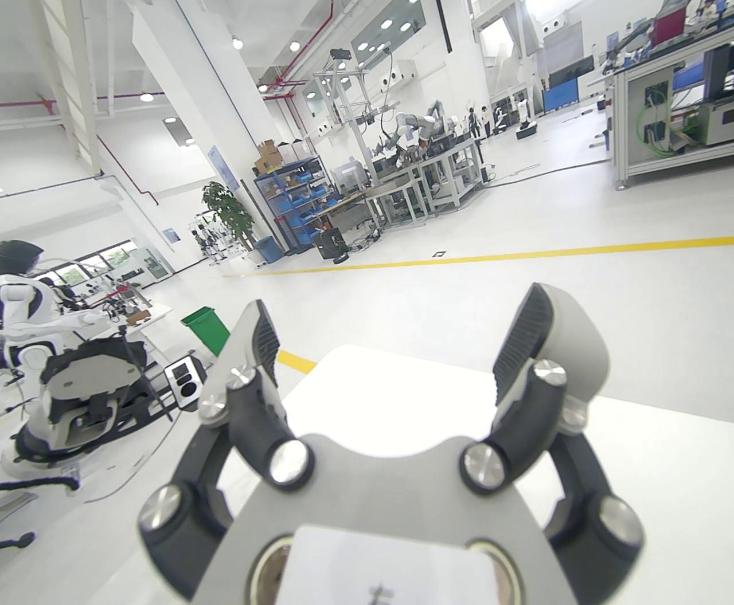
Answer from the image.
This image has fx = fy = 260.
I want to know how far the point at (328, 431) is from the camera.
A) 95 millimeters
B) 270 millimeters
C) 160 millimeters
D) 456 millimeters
D) 456 millimeters
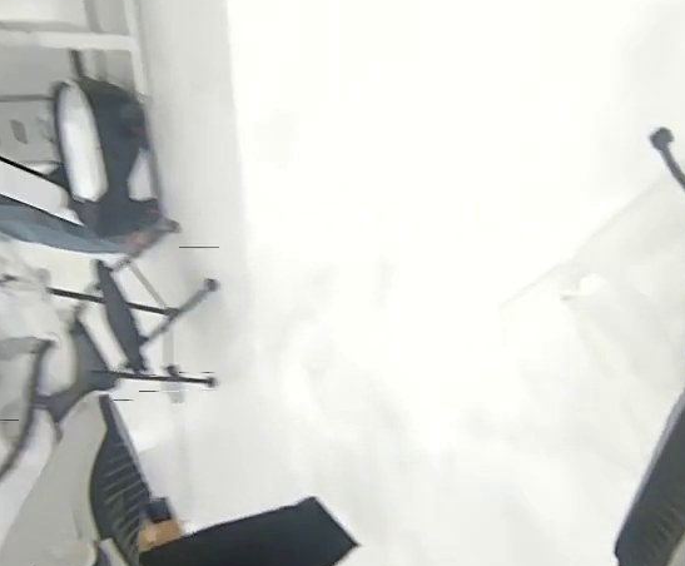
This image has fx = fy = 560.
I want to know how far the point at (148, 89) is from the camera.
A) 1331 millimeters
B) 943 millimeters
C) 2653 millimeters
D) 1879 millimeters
C) 2653 millimeters
